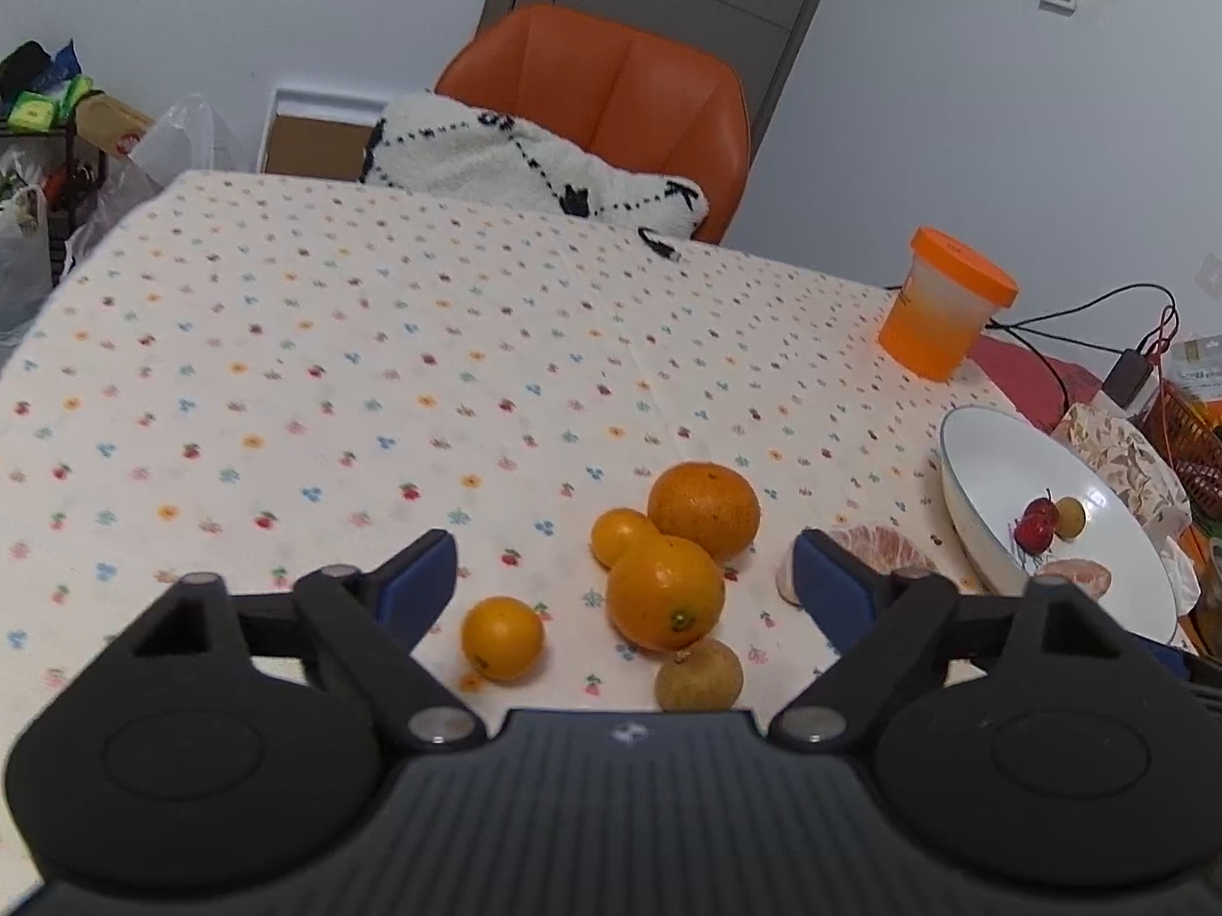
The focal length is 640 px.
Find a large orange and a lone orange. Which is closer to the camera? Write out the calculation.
Large orange: pixel (703, 511), depth ≈ 22.7 cm
Lone orange: pixel (502, 638), depth ≈ 17.0 cm
Compare the depths: 17.0 < 22.7
Answer: lone orange
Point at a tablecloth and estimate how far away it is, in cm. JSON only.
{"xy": [293, 349], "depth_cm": 26.5}
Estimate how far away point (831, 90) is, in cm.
149.8
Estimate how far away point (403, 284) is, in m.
0.34
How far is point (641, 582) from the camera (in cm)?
19.2
